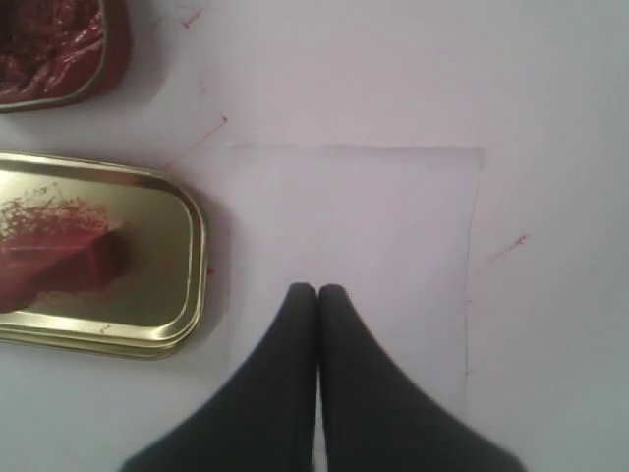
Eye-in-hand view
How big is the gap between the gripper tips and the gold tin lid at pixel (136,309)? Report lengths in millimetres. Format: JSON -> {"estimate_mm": 125}
